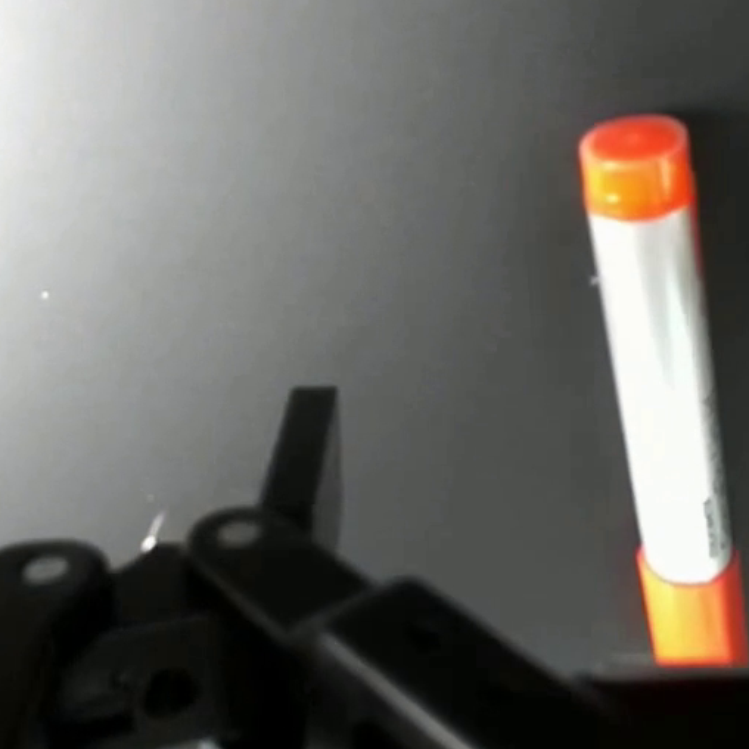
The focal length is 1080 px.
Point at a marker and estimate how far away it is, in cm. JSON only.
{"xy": [636, 149], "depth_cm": 17.0}
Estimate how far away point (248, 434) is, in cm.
22.1
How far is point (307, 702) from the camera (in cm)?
9.7
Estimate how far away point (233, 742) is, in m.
0.115
